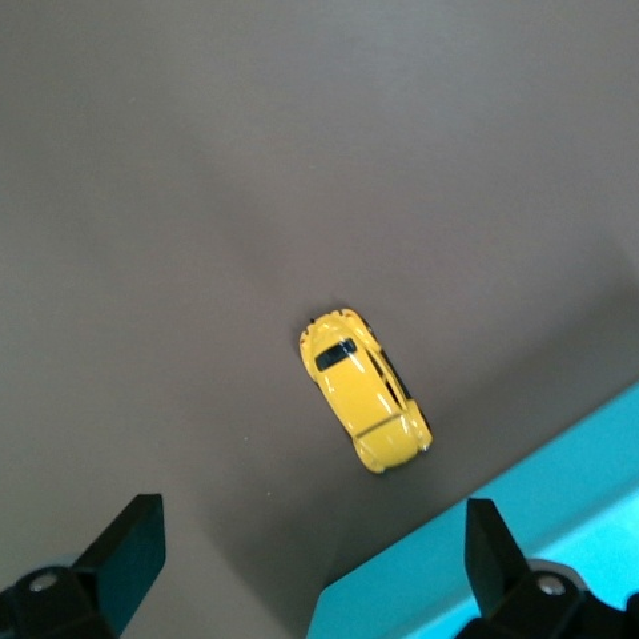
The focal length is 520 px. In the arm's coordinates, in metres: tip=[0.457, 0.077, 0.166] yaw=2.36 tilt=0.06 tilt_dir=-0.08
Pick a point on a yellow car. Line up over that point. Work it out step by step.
Yellow car: at (345, 360)
Spot straight below the gripper: (343, 387)
Gap right in the image ≈ 0.001 m
Gap up in the image ≈ 0.016 m
Image right, in the arm's axes = (cos(yaw), sin(yaw)) = (cos(2.36), sin(2.36)) = (-0.710, 0.704)
Image up, in the arm's axes = (-sin(yaw), cos(yaw)) = (-0.704, -0.710)
Move = gap right · image right + gap up · image up = 0.001 · (-0.710, 0.704) + 0.016 · (-0.704, -0.710) = (-0.012, -0.011) m
Goal = tip + move = (0.457, 0.077) + (-0.012, -0.011) = (0.445, 0.066) m
Length of the move = √((-0.012)² + (-0.011)²) = 0.016 m
Lined up already (within 0.02 m)? 0.016 < 0.02, so yes
